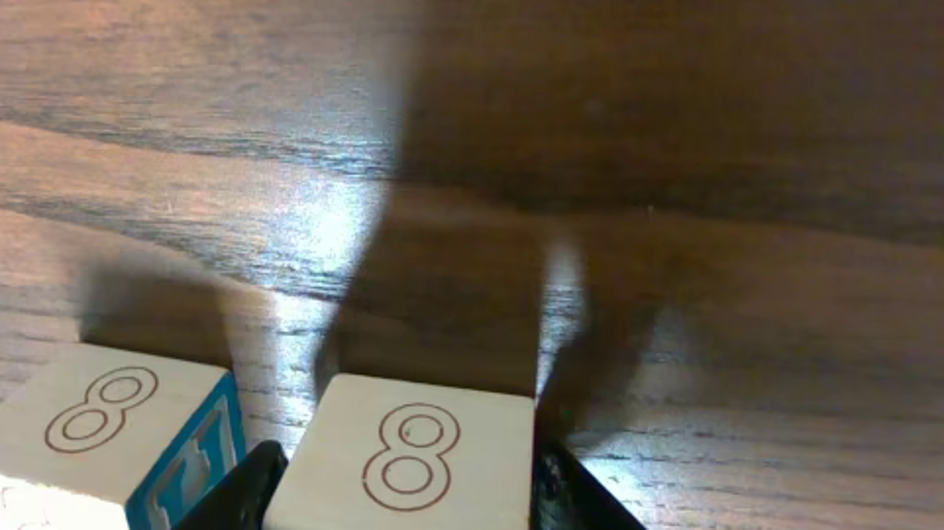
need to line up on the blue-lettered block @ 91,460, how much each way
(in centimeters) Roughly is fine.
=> Left 4 cm / up 1 cm.
